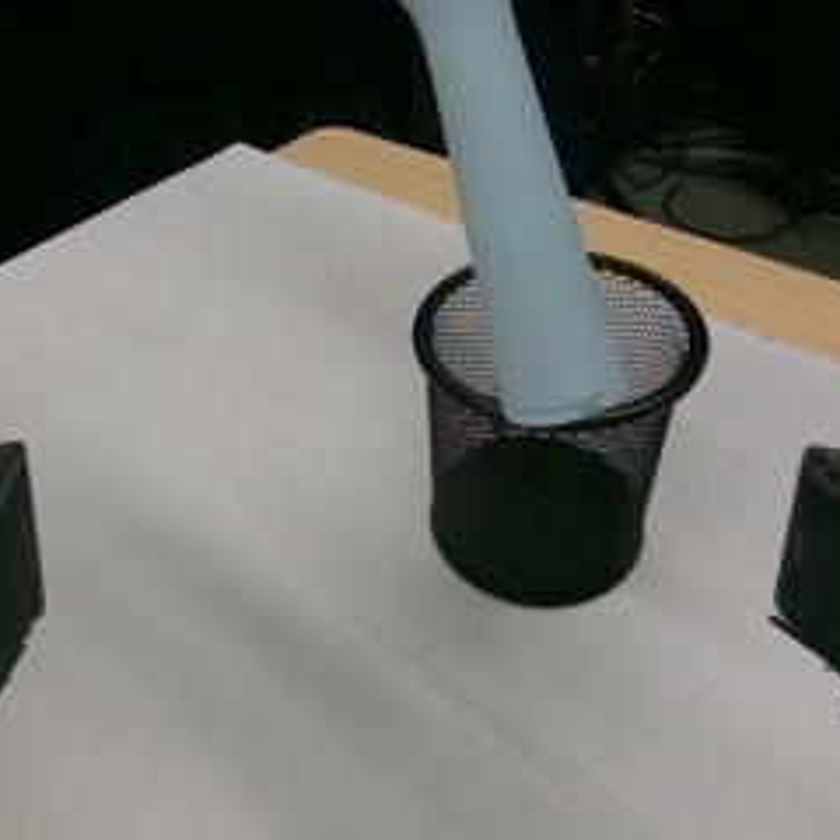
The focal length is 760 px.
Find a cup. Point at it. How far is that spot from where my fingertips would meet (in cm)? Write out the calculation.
Where the fingertips would meet: at (398, 463), depth: about 11.2 cm
Cup: at (537, 488), depth: about 24.0 cm
Ahead = object depth - fingertip depth = 24.0 - 11.2 = 12.8 cm
Right of the fingertips: about 5.4 cm
Down from the fingertips: about 1.5 cm
Straight-line distance = sqrt(ahead^2 + right^2 + down^2) = sqrt(12.8^2 + 5.4^2 + 1.5^2) = 14.0 cm
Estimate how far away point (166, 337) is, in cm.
42.2
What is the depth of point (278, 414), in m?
0.369
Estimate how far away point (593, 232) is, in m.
0.485
